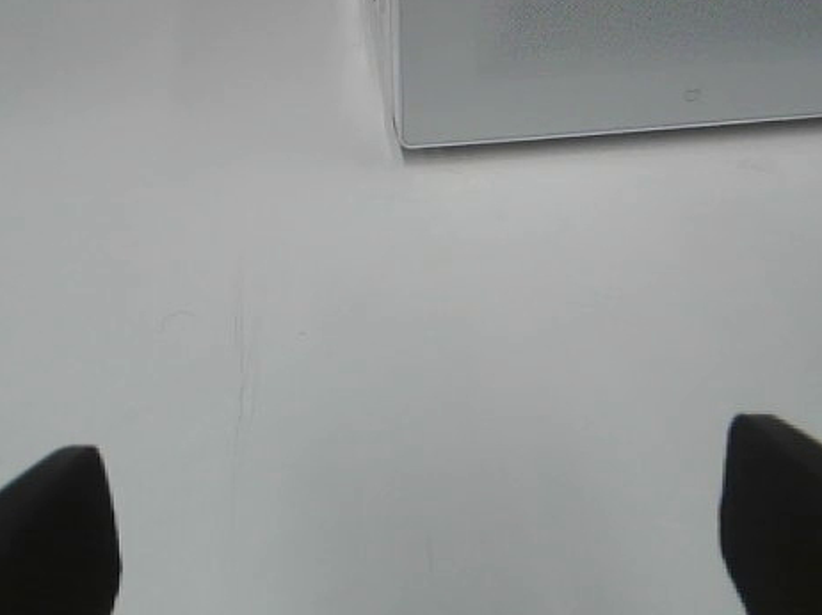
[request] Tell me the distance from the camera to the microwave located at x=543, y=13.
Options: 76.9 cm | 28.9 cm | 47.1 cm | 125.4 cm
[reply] 47.1 cm
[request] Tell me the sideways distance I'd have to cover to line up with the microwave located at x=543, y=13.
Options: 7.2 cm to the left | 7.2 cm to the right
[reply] 7.2 cm to the right
